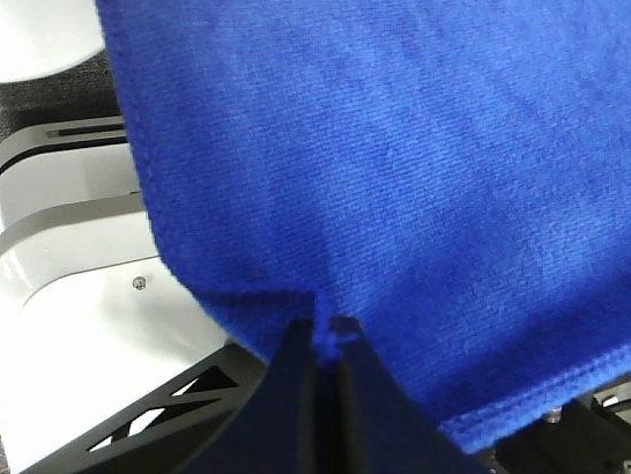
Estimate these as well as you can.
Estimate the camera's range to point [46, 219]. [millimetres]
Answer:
396 mm
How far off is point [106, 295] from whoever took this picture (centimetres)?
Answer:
39.3 cm
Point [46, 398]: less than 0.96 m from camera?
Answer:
yes
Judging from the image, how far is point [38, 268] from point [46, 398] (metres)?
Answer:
0.094 m
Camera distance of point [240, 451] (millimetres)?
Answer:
73 mm
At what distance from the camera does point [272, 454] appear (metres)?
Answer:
0.072 m
